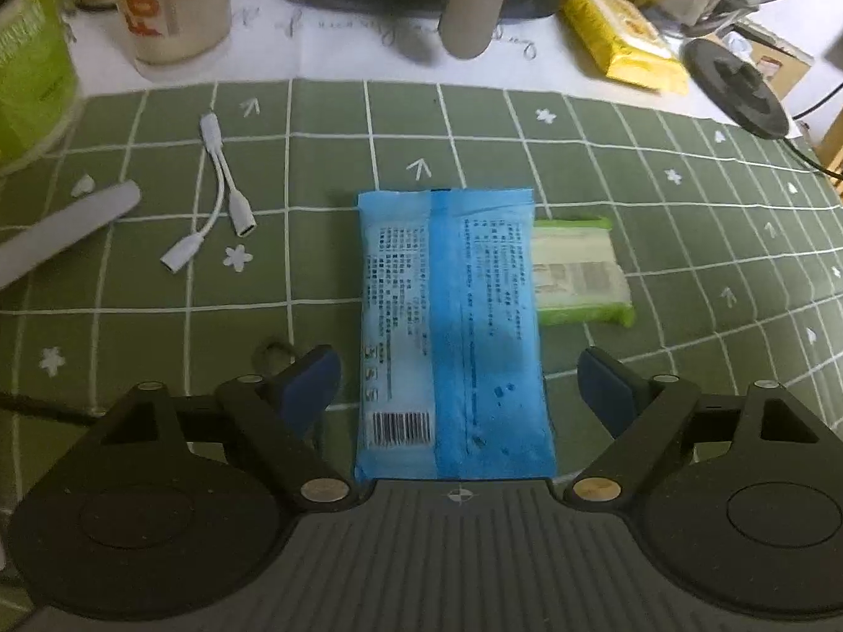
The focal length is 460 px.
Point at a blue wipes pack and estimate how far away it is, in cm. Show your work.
Position in the image: (454, 324)
Edges: (362, 335), (539, 333)
Size in the image = √((539 - 362)² + (335 - 333)²) = 177 px
Real size ≈ 7.1 cm
Depth = focal length × real size / size in the image = 460 × 7.1 / 177 = 18.5 cm
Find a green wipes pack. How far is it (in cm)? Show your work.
Position in the image: (581, 271)
Edges: (581, 220), (581, 322)
Size in the image = 322 - 220 = 102 px
Real size ≈ 5.3 cm
Depth = focal length × real size / size in the image = 460 × 5.3 / 102 = 23.9 cm
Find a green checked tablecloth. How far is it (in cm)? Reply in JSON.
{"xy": [152, 281], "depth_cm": 17.7}
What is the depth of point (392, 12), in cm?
30.6
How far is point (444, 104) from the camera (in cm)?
28.2
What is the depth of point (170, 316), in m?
0.173
